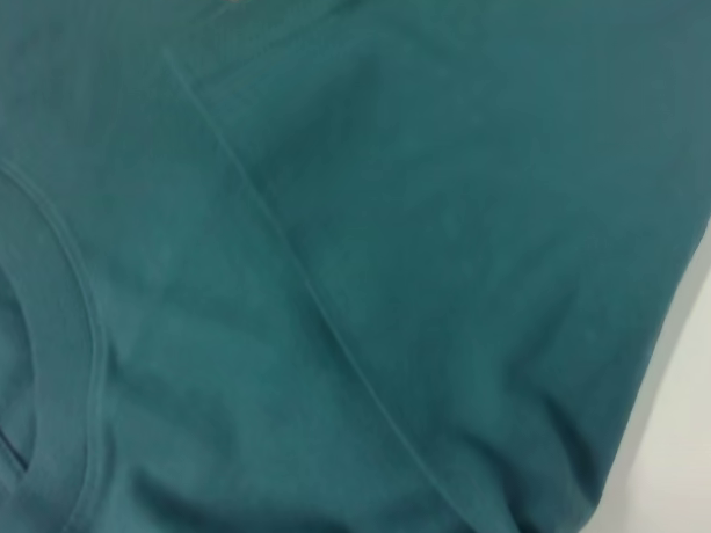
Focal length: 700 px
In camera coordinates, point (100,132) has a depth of 9.7 inches.
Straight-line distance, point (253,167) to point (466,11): 3.4 inches.
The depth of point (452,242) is 8.6 inches.
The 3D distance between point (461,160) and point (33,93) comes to 6.1 inches.
